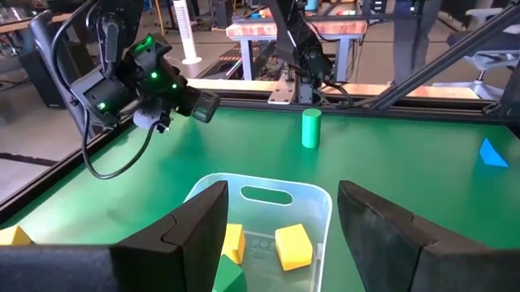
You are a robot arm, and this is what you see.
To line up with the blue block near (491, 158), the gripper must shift right.
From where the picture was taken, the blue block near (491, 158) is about 380 millimetres away.
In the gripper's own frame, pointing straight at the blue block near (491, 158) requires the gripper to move down.
